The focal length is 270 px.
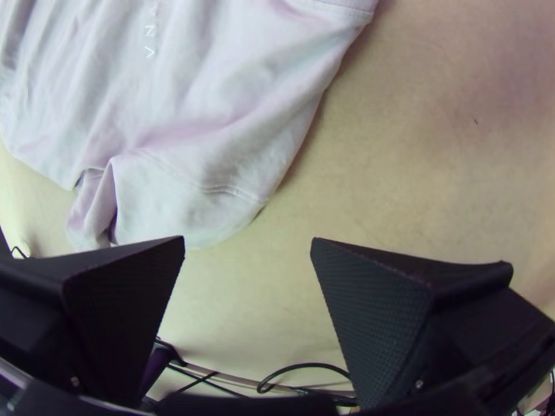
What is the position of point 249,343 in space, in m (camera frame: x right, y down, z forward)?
(-0.025, 0.142, 0.250)

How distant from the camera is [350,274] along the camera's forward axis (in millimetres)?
86

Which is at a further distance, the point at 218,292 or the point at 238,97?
the point at 218,292

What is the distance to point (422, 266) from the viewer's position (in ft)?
0.203

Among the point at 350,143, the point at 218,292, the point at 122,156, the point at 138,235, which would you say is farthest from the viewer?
the point at 218,292

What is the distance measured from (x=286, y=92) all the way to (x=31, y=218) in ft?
1.537

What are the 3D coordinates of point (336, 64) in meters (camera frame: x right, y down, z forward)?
(0.034, -0.077, 0.127)

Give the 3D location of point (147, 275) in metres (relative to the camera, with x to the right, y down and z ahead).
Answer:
(-0.042, 0.023, 0.077)

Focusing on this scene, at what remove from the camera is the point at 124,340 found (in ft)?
0.208

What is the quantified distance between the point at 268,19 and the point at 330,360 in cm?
29.2

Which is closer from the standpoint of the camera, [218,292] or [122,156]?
[122,156]

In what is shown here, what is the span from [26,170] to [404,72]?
47.3 cm

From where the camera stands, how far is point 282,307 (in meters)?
0.215

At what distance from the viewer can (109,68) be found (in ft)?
0.534

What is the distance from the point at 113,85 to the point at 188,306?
224 mm

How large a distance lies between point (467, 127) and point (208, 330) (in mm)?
292

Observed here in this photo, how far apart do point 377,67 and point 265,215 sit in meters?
0.119

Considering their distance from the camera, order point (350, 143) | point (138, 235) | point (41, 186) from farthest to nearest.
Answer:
point (41, 186)
point (138, 235)
point (350, 143)

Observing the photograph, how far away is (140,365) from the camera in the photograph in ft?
0.243

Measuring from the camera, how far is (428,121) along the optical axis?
0.130m

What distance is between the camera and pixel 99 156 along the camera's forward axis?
0.202 meters

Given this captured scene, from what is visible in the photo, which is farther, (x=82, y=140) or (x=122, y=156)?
(x=82, y=140)

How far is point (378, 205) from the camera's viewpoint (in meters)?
0.159
